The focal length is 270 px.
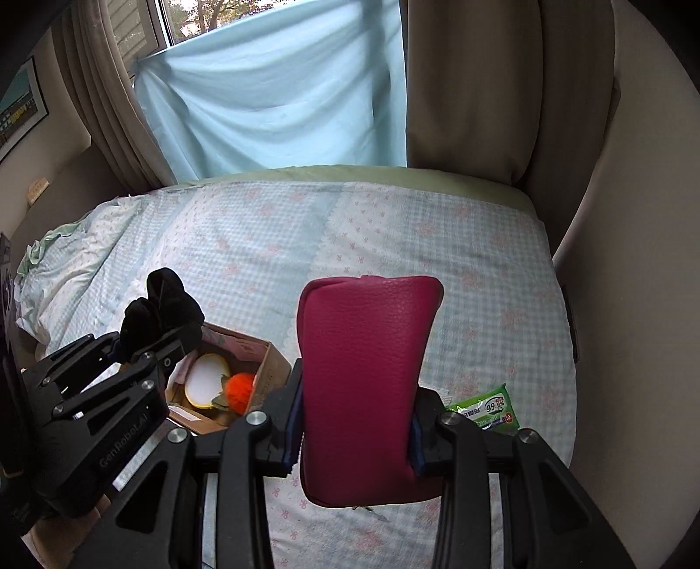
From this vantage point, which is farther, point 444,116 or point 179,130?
point 179,130

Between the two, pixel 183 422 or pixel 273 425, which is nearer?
pixel 273 425

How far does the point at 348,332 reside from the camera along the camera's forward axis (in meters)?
0.095

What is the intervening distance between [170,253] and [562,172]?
1.169 meters

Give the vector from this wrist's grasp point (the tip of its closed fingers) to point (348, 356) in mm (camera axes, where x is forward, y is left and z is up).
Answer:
(-37, 2, 17)

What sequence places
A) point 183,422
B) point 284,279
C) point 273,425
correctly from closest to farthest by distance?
point 273,425 → point 183,422 → point 284,279

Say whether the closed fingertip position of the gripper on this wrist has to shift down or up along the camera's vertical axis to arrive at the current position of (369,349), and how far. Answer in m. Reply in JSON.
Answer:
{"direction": "up", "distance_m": 0.020}

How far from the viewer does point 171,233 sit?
73.5 centimetres

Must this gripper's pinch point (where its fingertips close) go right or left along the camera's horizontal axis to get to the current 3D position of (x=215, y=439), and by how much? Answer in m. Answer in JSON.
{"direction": "left", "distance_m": 0.044}

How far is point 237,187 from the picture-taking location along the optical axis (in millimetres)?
782

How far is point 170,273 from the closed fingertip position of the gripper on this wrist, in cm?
12.9

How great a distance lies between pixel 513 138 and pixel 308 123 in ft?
2.395

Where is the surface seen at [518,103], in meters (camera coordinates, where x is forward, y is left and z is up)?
(0.422, -0.410, 0.480)

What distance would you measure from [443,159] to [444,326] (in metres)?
0.540

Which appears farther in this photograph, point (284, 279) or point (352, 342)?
point (284, 279)

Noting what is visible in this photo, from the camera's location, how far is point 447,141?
624 millimetres

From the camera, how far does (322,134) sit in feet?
2.942

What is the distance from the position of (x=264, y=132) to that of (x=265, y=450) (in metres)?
1.176

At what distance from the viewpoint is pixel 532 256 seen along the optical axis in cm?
48.7

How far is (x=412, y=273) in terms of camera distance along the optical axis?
1.676 ft

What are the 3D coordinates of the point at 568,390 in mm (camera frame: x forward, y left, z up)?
(324, -372, -154)

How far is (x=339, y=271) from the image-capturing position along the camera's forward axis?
54.1 cm

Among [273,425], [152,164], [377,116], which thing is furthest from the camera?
[152,164]

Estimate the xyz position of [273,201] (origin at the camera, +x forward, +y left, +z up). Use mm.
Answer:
(705, 218, 278)

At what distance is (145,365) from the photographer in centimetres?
10.2

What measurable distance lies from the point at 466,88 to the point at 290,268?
2.035 ft

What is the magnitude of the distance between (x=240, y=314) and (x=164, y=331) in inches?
16.22
